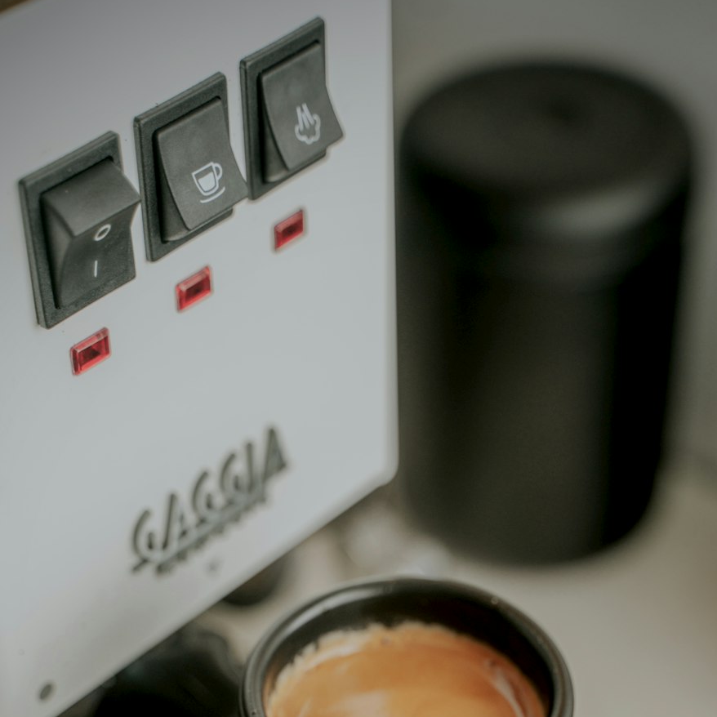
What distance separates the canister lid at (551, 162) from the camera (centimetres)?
I'd estimate 61.4 centimetres.

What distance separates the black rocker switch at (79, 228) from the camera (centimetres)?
Looks like 39.6 centimetres.

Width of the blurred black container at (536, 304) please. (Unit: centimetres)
I'd estimate 8.1 centimetres.

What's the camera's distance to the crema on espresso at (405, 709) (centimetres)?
47.1 centimetres, roughly.

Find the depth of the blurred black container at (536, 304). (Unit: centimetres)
I'd say 62.2 centimetres.

